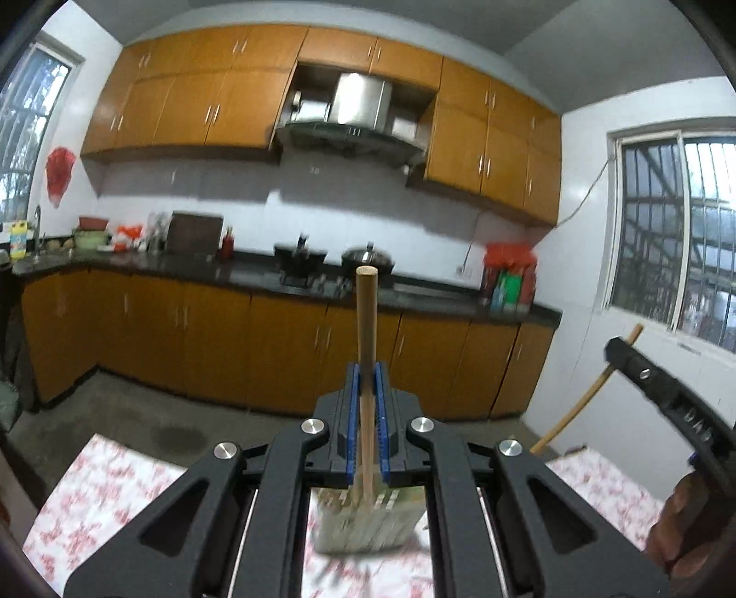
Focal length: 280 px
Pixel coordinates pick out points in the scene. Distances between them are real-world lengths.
distance from the spot at column 492, row 164 to the spot at column 347, row 462 is roughly 1.96 m
The spot at column 436, row 124 has a depth from the camera of 1.48 m.
The depth at the spot at column 553, row 219 is 1.74 m.
From where the picture was taken, the spot at column 217, row 336 is about 1.32 m away.
